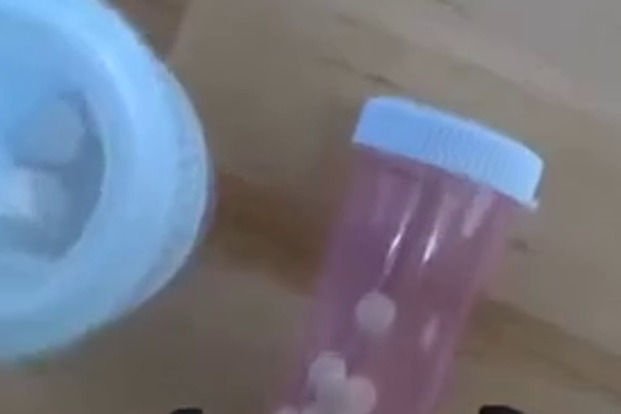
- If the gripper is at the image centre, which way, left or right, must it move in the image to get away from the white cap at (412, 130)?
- left
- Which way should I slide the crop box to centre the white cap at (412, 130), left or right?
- right
